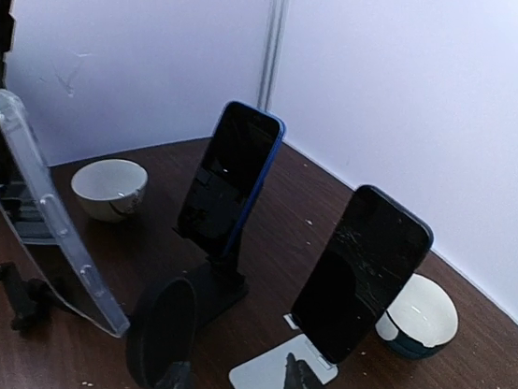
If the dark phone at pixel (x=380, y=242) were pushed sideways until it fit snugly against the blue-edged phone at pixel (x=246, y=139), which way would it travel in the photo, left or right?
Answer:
left
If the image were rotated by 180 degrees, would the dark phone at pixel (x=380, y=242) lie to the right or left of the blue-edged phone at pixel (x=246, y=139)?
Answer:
left
